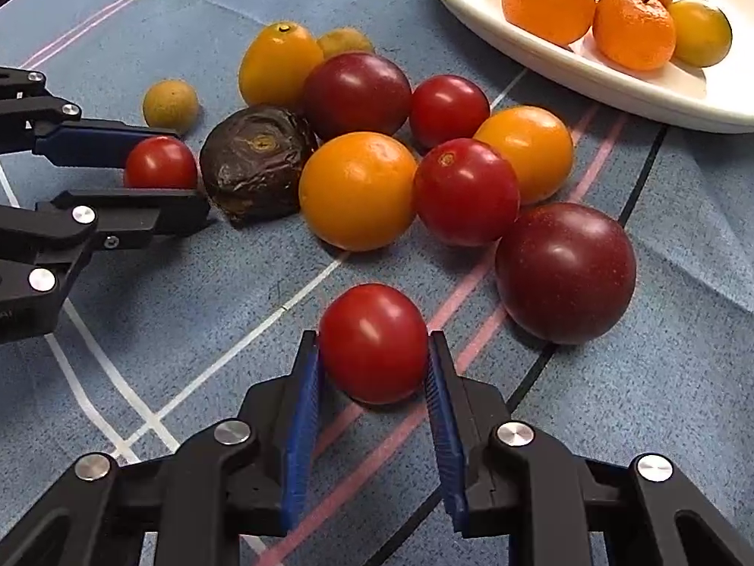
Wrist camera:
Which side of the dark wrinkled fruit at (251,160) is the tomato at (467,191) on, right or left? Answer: right
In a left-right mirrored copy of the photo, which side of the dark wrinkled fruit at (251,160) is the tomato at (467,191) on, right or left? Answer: left
